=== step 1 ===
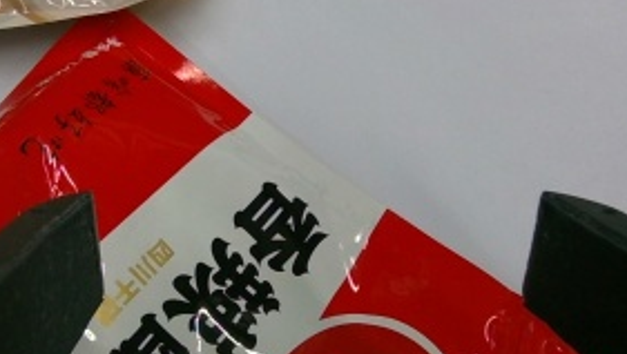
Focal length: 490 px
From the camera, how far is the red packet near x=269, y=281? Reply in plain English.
The camera is 137 mm from the red packet near x=269, y=281.

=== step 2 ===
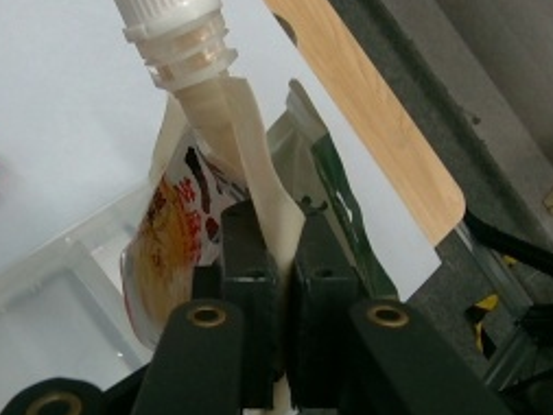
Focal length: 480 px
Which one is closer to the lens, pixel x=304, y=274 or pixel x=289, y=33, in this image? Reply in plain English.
The nearer one is pixel x=304, y=274.

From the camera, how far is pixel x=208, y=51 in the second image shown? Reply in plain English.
88 mm or so.

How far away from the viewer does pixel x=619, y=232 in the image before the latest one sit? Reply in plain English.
About 81 mm from the camera.

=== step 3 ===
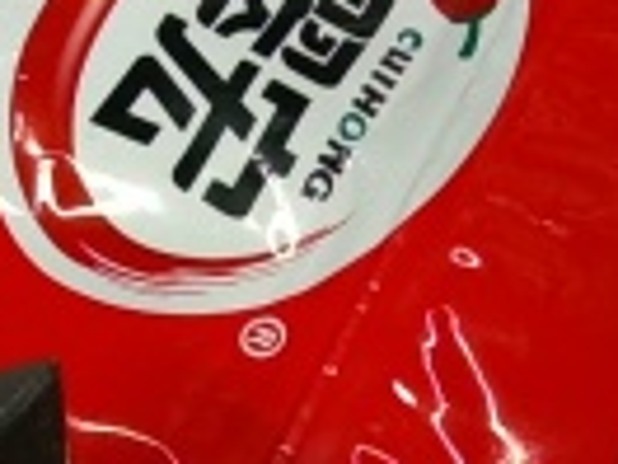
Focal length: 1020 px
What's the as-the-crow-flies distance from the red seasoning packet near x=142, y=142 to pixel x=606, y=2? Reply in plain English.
I get 62 mm.

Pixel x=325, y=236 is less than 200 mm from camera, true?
Yes

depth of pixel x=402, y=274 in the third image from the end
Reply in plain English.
156 mm, roughly.

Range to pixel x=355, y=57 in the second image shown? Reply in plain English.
Roughly 478 mm.

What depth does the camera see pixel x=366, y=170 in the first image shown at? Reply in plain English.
It's 181 mm away.

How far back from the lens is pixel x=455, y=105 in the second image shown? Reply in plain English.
1420 mm, roughly.

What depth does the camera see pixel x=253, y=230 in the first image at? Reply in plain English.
The camera is 141 mm from pixel x=253, y=230 in the first image.

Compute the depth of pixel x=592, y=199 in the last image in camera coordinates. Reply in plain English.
The depth is 116 mm.

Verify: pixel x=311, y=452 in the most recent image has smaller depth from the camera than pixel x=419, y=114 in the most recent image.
Yes

